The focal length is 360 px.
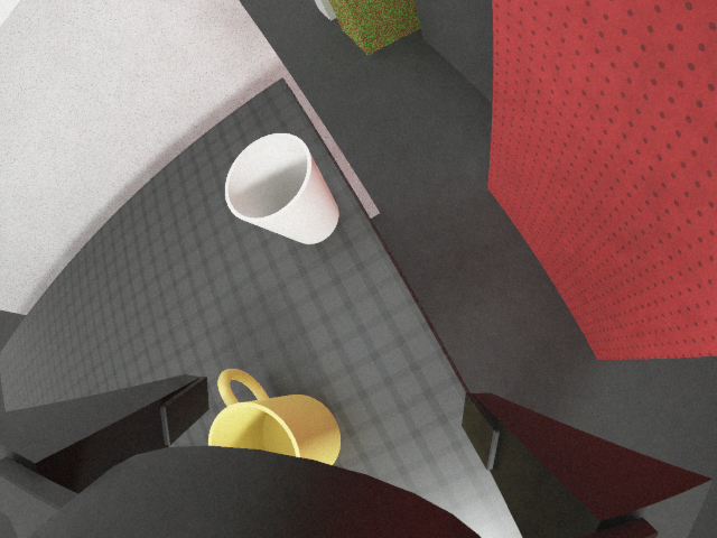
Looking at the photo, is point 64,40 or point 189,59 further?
point 189,59

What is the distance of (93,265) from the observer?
1.502 ft

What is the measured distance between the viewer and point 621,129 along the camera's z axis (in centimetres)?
36.9

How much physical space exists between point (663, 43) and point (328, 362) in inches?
18.10

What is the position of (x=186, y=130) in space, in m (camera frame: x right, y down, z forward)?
(-0.304, -0.244, 0.561)

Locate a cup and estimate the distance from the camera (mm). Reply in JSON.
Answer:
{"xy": [277, 185], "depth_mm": 330}

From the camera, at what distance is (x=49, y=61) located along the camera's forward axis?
0.31m

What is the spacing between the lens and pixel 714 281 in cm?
30.9

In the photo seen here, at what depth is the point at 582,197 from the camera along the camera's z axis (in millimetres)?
574

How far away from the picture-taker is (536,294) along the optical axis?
983 millimetres

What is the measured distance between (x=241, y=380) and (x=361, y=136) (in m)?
1.15

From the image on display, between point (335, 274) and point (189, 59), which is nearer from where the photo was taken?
point (335, 274)

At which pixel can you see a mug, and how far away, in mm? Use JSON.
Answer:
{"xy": [266, 432], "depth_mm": 314}

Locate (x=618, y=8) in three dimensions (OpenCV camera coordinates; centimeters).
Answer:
(27.4, -27.4, 24.1)

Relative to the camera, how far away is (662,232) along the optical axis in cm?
38.7

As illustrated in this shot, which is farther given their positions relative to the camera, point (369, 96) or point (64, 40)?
point (369, 96)

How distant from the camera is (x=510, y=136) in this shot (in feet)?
2.37

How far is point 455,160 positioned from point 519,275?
435 millimetres

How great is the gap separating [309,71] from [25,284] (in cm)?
137.6
